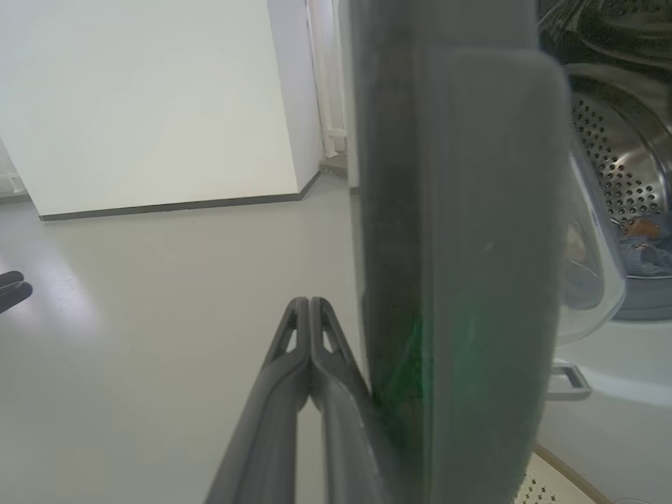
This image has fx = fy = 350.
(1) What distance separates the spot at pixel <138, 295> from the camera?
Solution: 45.2 in or so.
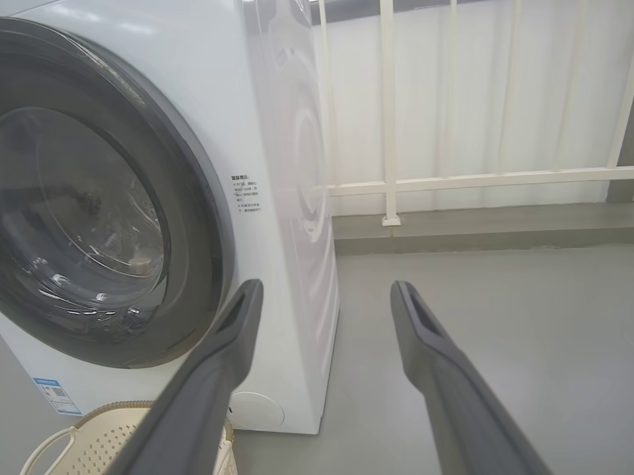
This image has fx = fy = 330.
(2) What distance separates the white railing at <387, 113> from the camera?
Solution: 48.4 in or so.
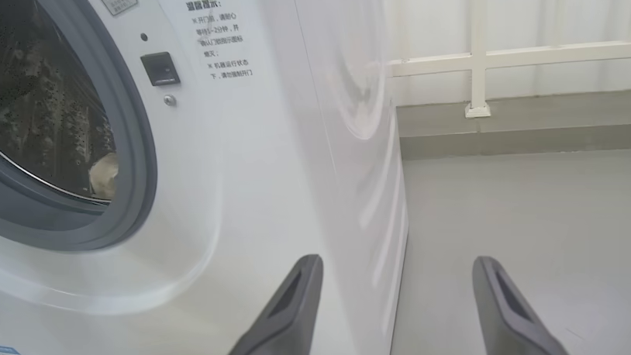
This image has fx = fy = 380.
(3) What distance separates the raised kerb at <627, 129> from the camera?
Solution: 35.1 in or so.
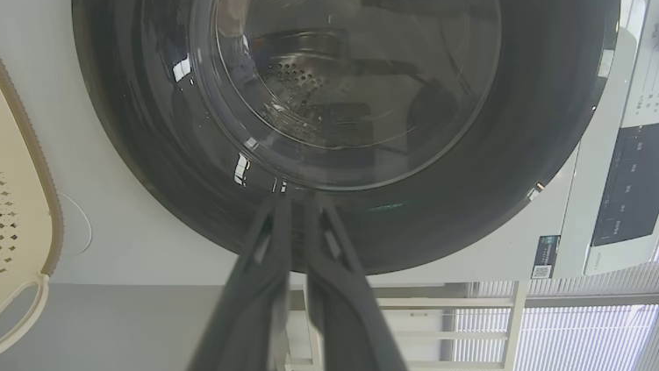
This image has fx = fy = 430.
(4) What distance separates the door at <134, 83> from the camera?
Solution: 15.5 in or so.
